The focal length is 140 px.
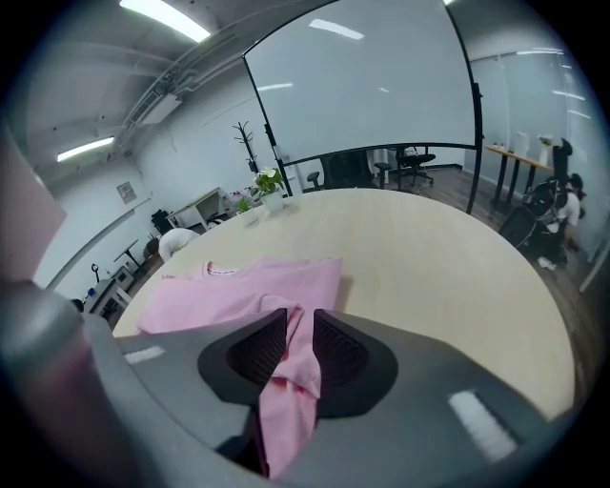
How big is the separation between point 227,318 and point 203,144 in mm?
3675

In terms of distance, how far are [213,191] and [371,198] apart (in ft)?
11.111

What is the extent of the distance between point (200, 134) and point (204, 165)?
67.9cm

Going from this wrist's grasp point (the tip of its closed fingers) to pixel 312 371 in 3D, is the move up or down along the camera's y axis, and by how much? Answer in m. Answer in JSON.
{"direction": "down", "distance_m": 0.058}

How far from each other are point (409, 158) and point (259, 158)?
106.46 inches

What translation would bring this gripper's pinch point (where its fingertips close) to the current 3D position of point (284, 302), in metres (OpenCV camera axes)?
(-0.013, 0.017, 0.046)

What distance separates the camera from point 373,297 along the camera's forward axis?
159 millimetres

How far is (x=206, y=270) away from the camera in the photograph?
0.972 feet

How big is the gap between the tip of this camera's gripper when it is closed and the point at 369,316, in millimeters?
96

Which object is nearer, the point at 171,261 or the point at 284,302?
the point at 284,302

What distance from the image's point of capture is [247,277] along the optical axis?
0.799 feet

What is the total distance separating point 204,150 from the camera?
8.063ft

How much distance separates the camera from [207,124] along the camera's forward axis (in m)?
2.158

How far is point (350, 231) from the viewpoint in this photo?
28.3 centimetres

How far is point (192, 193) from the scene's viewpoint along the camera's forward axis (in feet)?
9.925

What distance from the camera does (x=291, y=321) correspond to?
134mm

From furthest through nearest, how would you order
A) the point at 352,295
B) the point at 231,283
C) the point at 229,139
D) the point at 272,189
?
the point at 229,139 → the point at 272,189 → the point at 231,283 → the point at 352,295

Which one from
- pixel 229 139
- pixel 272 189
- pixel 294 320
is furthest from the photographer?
pixel 229 139

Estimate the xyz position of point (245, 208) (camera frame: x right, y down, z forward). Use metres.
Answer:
(-0.185, -0.103, 0.448)

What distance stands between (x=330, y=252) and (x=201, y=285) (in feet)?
0.875

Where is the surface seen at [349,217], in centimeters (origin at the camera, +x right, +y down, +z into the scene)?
(10.9, -5.1, 32.4)

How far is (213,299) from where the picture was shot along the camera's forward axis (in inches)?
8.41

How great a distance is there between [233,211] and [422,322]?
139.54 inches

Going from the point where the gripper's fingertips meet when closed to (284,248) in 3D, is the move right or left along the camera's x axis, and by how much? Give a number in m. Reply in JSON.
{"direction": "left", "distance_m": 0.030}

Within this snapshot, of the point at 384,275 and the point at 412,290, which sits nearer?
the point at 412,290

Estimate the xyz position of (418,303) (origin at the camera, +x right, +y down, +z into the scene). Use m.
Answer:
(0.135, 0.074, 0.132)

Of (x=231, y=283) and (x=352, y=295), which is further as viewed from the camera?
(x=231, y=283)
